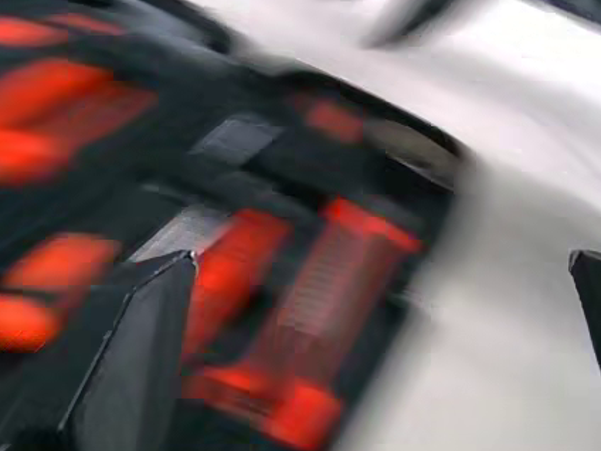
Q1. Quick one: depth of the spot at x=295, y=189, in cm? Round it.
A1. Around 26 centimetres

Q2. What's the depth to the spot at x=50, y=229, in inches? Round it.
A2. Around 8 inches

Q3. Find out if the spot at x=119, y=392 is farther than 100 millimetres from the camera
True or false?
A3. False

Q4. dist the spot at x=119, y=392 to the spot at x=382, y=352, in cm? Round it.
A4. Around 15 centimetres

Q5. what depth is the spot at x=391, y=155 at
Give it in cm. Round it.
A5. Around 30 centimetres

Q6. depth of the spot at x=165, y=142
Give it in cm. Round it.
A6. Around 26 centimetres

